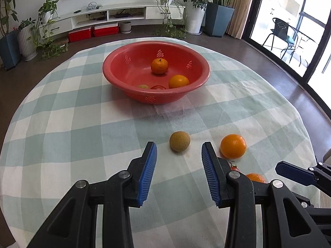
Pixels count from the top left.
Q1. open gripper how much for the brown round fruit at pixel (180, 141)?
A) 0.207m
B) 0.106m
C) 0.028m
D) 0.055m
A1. C) 0.028m

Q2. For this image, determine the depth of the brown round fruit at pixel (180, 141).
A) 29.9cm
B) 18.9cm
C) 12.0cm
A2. B) 18.9cm

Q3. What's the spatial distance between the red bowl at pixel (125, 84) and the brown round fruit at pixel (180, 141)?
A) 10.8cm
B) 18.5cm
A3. A) 10.8cm

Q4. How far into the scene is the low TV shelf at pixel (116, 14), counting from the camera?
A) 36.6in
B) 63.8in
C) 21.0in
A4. B) 63.8in

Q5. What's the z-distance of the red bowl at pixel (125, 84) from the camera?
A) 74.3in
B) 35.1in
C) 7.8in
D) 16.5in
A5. C) 7.8in

